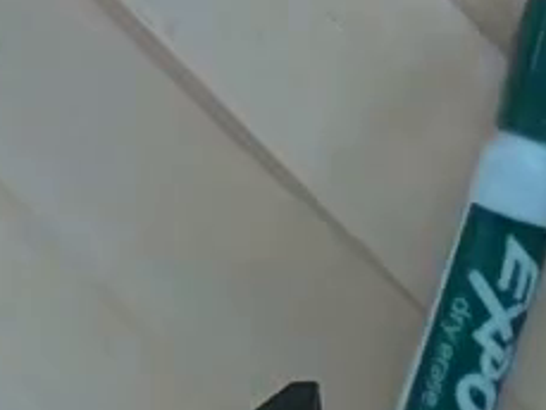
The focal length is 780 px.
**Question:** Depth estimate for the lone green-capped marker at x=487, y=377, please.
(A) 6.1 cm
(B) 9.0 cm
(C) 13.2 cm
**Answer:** (C)

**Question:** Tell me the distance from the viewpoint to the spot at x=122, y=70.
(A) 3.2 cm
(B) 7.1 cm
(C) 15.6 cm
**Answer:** (C)

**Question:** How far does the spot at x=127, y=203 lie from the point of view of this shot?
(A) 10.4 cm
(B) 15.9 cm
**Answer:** (B)

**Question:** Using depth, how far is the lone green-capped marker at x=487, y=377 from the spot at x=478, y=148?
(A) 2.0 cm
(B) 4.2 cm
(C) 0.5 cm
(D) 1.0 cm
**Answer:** (B)

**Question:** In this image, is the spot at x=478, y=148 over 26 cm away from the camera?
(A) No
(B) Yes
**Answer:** (A)

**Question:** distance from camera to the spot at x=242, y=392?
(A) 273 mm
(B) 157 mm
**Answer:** (B)

